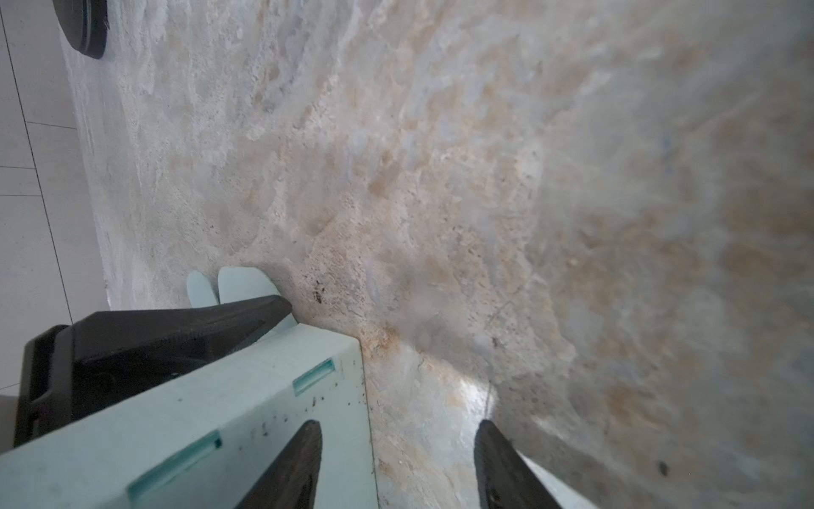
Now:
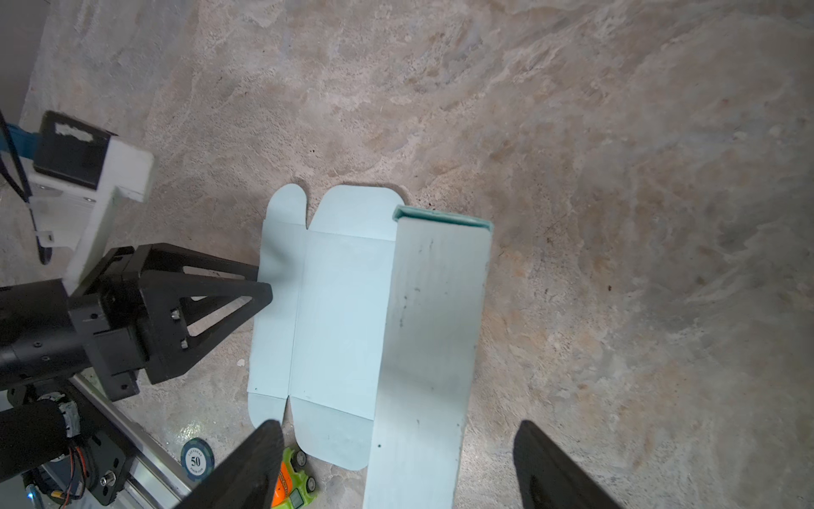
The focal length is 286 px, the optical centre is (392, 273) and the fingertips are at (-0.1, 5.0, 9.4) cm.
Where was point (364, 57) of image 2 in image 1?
[214, 87]
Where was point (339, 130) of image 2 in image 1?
[222, 194]
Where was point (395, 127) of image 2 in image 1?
[260, 174]
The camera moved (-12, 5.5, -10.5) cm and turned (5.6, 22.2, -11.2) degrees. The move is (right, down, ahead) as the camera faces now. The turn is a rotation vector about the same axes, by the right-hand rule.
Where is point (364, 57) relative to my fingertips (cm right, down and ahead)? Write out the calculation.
In image 1: (214, 87)
Lens distortion: small
Without the rotation = (214, 87) rotated by (-5.6, -22.2, 11.2) degrees = (85, 14)
Shift in x = 85 - 364 = -279 px
Pixels from centre = 85 - 392 = -307 px
Depth = (focal length * move right - pixels from centre * move ahead) / shift = (286 * (-12) - (-307) * (-10.5)) / (-279) = (-3432 - 3223.5) / (-279) = -6655.5 / (-279) = 23.9 cm
Right of the camera ~ -2.3 cm
Down from the camera ~ -17.0 cm
Offset = (right, down, depth) - fingertips = (-2.3, -17.0, 23.9) - (-0.1, 5.0, 9.4) = (-2.2, -22.0, 14.5) cm
Would the fingertips close on that exact spot? no
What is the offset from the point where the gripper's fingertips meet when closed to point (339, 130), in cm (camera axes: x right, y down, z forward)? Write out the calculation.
In image 1: (222, 194)
Lens distortion: small
Without the rotation = (222, 194) rotated by (-5.6, -22.2, 11.2) degrees = (54, 143)
Shift in x = 54 - 339 = -285 px
Pixels from centre = 54 - 392 = -338 px
Depth = (focal length * move right - pixels from centre * move ahead) / shift = (286 * (-12) - (-338) * (-10.5)) / (-285) = (-3432 - 3549) / (-285) = -6981 / (-285) = 24.5 cm
Right of the camera ~ -4.5 cm
Down from the camera ~ -11.5 cm
Offset = (right, down, depth) - fingertips = (-4.5, -11.5, 24.5) - (-0.1, 5.0, 9.4) = (-4.4, -16.5, 15.1) cm
Would the fingertips close on that exact spot? no
